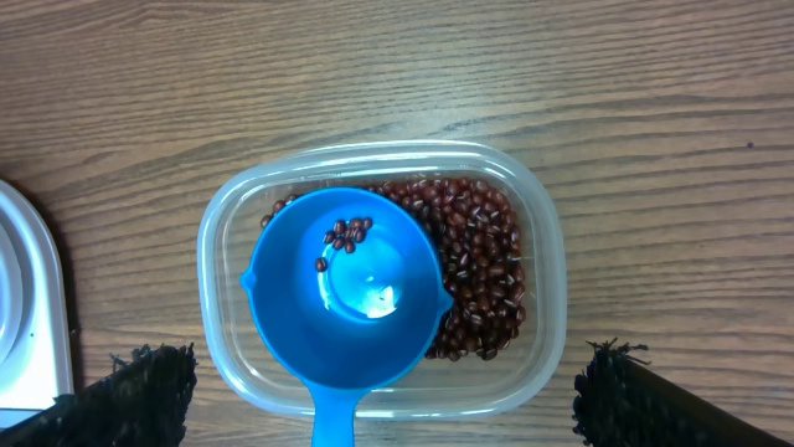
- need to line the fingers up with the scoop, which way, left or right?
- I'd say left.
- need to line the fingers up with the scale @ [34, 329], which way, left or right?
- I'd say left.
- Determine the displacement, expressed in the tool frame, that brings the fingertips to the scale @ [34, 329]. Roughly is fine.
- The gripper should go 232 mm left, 99 mm down and 131 mm forward.
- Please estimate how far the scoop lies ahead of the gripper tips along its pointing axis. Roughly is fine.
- 105 mm along the approach axis.
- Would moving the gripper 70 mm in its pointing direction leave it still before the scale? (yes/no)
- Yes
